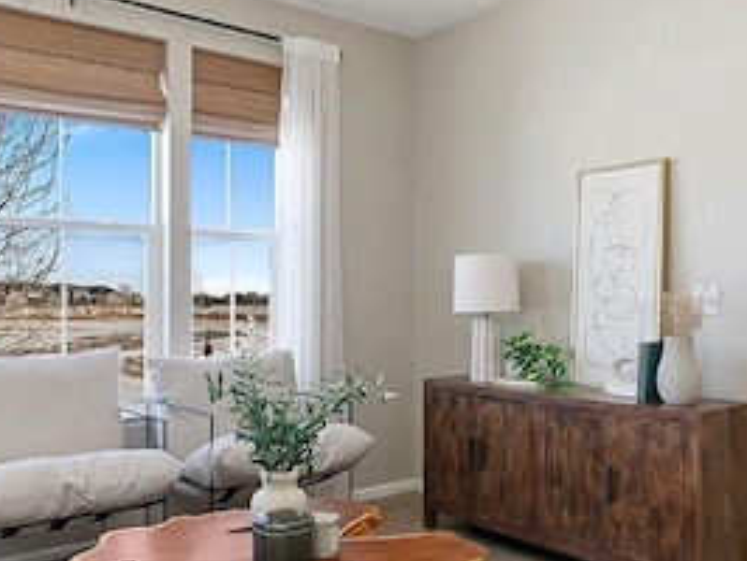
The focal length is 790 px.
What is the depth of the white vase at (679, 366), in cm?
319.5
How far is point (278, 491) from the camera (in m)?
2.27
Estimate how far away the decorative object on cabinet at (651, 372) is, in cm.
329.1
